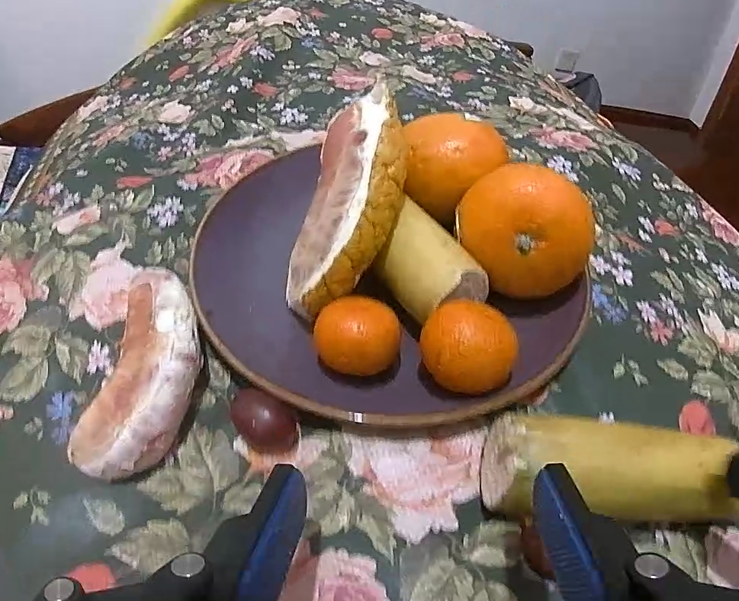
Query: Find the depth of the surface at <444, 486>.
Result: 6.1 in
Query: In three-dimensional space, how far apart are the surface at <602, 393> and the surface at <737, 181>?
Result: 84.9 in
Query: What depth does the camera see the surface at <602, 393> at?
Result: 7.2 in
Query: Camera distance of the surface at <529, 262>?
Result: 7.5 in
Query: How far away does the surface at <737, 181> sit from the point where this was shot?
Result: 62.3 in
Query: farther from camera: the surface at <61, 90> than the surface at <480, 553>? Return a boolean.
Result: true
